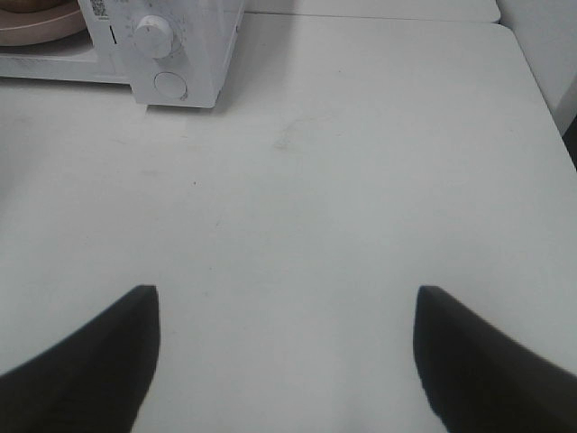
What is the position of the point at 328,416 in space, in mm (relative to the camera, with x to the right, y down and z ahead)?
(29, 156, 326)

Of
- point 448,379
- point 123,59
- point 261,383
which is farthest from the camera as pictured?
point 123,59

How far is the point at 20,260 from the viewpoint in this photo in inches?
16.09

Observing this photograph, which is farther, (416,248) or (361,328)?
(416,248)

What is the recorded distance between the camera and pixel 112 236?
0.424m

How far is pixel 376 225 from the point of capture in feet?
1.421

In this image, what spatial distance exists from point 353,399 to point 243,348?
0.091 metres

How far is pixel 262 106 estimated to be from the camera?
0.543m

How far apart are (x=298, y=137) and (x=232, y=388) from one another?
277mm

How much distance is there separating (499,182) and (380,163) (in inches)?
4.82

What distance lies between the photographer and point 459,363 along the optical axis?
96 mm

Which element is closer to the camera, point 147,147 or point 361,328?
point 361,328

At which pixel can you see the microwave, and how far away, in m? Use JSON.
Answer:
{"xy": [181, 53], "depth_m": 0.462}

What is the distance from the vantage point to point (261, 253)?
1.353 ft

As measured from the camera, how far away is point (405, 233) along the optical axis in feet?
1.405

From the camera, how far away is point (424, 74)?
0.587m

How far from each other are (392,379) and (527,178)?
0.879 ft

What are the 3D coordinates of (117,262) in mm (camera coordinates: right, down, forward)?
(-154, 57, 407)
